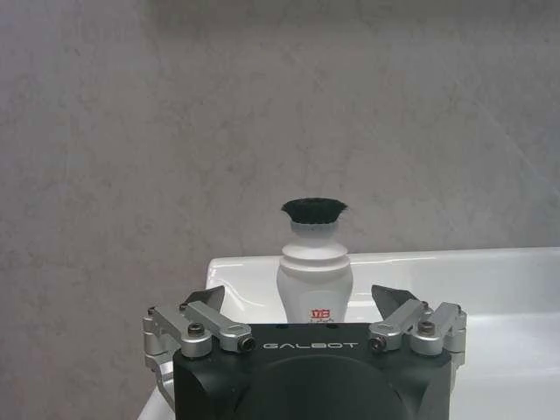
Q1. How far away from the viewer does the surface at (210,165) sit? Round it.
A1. 14 inches

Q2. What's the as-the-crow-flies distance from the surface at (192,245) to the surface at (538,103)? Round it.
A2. 16 inches

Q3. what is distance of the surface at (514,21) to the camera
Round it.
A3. 14 inches

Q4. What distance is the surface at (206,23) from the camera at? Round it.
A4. 14 inches

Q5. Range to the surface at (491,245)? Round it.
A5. 15 inches

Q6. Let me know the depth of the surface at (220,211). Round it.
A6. 15 inches

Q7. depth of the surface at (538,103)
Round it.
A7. 14 inches

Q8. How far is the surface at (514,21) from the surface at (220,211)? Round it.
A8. 14 inches

